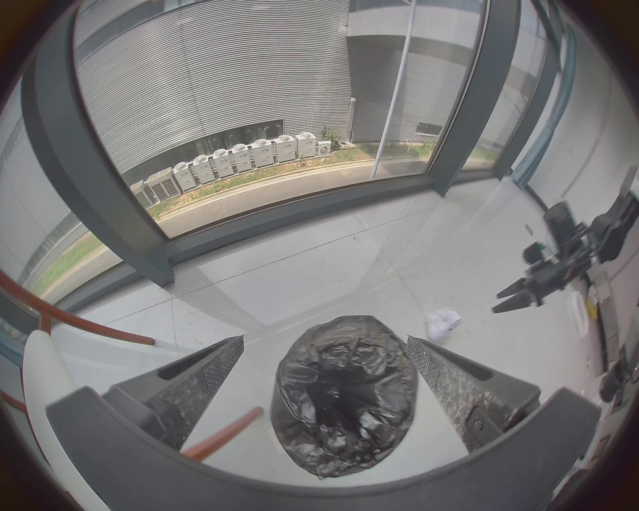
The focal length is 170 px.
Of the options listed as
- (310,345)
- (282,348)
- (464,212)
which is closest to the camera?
(310,345)

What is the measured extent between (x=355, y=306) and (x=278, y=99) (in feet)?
2.179

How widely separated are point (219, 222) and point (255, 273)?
258 mm

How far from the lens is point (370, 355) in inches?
9.86

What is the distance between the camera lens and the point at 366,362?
0.247m

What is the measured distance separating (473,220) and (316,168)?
989mm

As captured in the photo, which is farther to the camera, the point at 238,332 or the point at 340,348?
the point at 238,332

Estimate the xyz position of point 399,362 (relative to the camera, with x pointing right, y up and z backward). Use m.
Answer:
(0.130, -0.173, -0.238)

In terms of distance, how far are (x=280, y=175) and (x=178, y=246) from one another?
466 mm

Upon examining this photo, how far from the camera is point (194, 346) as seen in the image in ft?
1.382

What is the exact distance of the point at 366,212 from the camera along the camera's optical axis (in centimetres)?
76.2

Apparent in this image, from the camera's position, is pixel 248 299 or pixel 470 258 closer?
pixel 248 299

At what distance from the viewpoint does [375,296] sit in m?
0.556

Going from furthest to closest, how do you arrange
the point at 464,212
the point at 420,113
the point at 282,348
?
the point at 464,212 > the point at 420,113 > the point at 282,348

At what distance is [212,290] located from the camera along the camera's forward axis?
0.521m

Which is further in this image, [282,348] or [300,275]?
[300,275]

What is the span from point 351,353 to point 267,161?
23.18 inches

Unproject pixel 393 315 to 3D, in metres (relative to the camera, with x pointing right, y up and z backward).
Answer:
(0.245, -0.195, -0.523)

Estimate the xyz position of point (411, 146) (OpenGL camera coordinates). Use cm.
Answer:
(46.5, 54.9, -70.9)

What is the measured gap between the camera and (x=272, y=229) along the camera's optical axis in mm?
661

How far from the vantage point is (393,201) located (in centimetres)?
82.5

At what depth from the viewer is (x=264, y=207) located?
655 mm

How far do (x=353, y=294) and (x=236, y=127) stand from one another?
0.625 m
